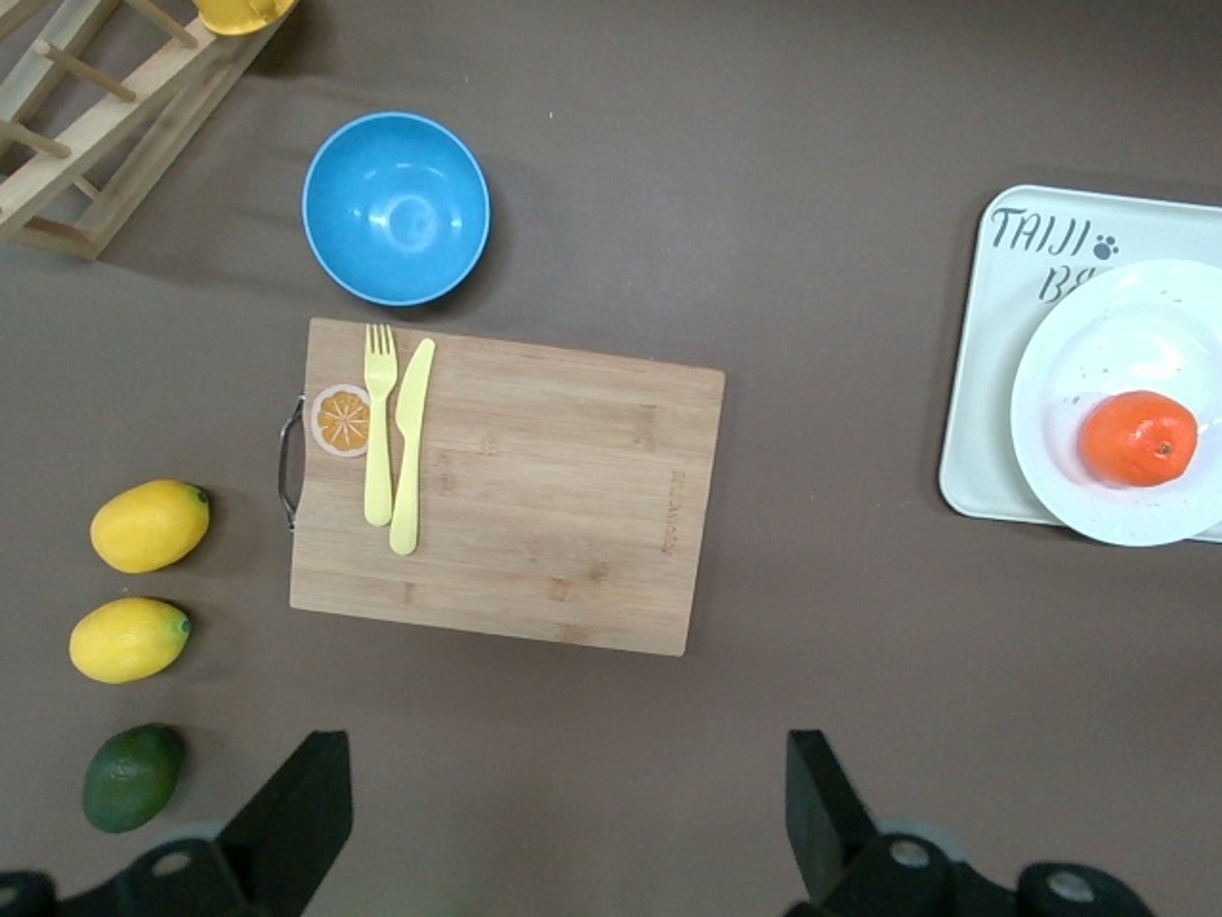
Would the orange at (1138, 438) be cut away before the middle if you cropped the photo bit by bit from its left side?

no

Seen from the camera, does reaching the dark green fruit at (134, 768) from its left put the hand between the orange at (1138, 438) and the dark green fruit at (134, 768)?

no

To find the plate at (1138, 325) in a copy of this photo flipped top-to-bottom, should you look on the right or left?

right

